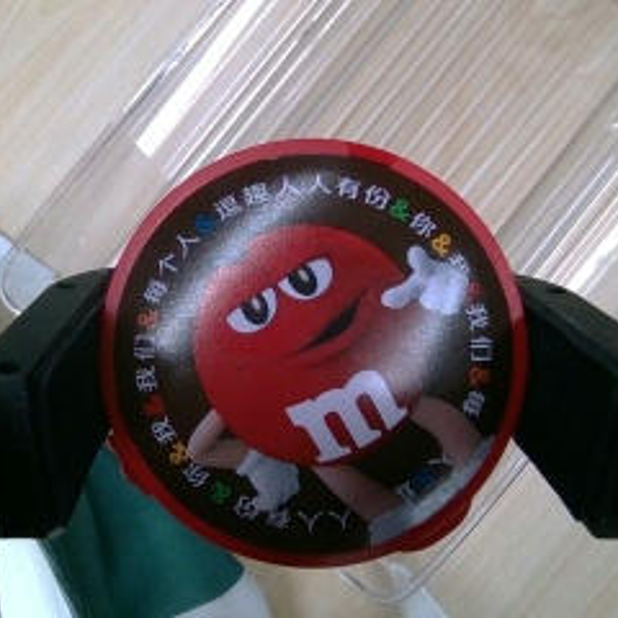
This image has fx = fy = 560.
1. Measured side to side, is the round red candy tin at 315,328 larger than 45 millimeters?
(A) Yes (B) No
A
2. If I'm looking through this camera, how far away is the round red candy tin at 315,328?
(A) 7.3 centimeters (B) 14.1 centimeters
A
